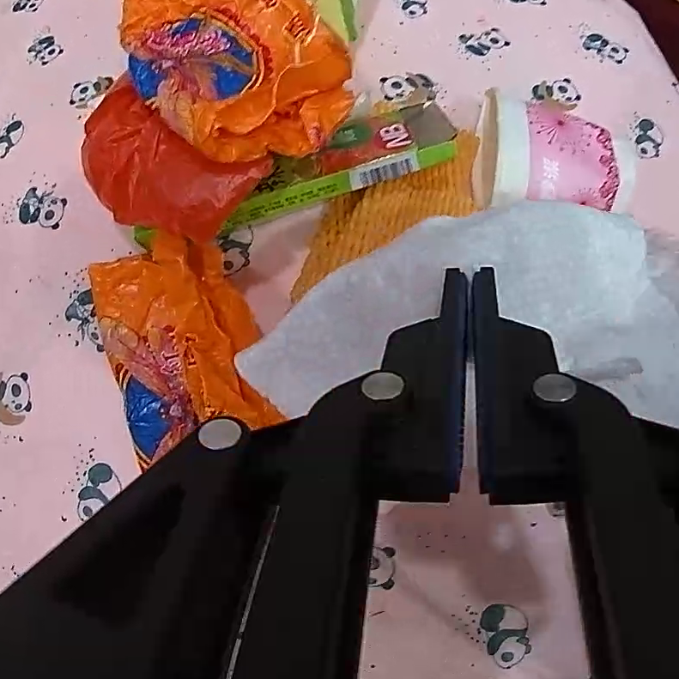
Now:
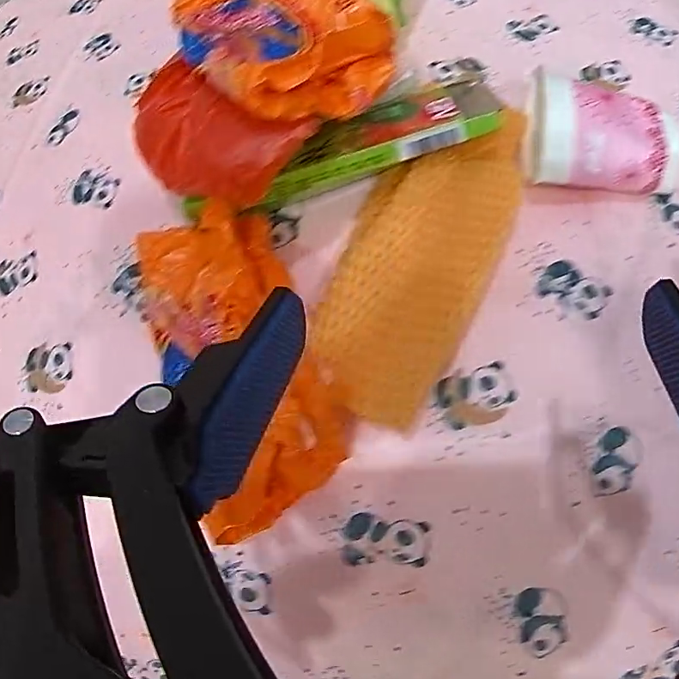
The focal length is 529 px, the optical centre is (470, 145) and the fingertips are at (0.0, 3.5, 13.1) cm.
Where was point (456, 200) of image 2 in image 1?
[409, 231]
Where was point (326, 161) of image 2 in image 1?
[279, 190]
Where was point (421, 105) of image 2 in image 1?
[373, 129]
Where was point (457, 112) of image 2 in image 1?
[410, 141]
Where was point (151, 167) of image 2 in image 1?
[101, 194]
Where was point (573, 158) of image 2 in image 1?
[528, 187]
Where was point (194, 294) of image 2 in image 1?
[150, 326]
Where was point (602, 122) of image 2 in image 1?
[556, 149]
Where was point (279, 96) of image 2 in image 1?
[235, 139]
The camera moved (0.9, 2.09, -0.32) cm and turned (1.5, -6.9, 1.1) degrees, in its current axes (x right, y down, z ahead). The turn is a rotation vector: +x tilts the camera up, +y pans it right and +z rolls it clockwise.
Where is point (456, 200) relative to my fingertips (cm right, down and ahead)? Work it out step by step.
Same point in image 1: (409, 231)
Lens distortion: small
With the camera's turn undone = (409, 231) rotated by (-1.5, 6.9, -1.1) degrees = (475, 245)
Disparity in y = 245 − 200 = 45 px
Pixels from centre = 245 − 145 = 100 px
Depth = (focal length × move down − pixels from centre × move ahead) / disparity = (529 × 2.09 − 100 × (-0.32)) / 45 = (1105.61 − (-32)) / 45 = 1137.61 / 45 = 25.3 cm
Right of the camera = (x − centre x) × depth / focal length = (456 − 470) × 25.3 / 529 = -0.7 cm
Down from the camera = (y − centre y) × depth / focal length = (200 − 145) × 25.3 / 529 = 2.6 cm
From the fingertips = (right, down, depth) − fingertips = (-0.7, 2.6, 25.3) − (0.0, 3.5, 13.1) = (-0.7, -0.9, 12.2) cm
Between the fingers? no
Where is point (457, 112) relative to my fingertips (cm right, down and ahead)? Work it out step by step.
Same point in image 1: (410, 141)
Lens distortion: small
With the camera's turn undone = (410, 141) rotated by (-1.5, 6.9, -1.1) degrees = (474, 155)
Disparity in y = 155 − 112 = 43 px
Pixels from centre = 155 − 145 = 10 px
Depth = (focal length × move down − pixels from centre × move ahead) / disparity = (529 × 2.09 − 10 × (-0.32)) / 43 = (1105.61 − (-3.2)) / 43 = 1108.81 / 43 = 25.8 cm
Right of the camera = (x − centre x) × depth / focal length = (457 − 470) × 25.8 / 529 = -0.6 cm
Down from the camera = (y − centre y) × depth / focal length = (112 − 145) × 25.8 / 529 = -1.6 cm
From the fingertips = (right, down, depth) − fingertips = (-0.6, -1.6, 25.8) − (0.0, 3.5, 13.1) = (-0.6, -5.1, 12.7) cm
Between the fingers? no
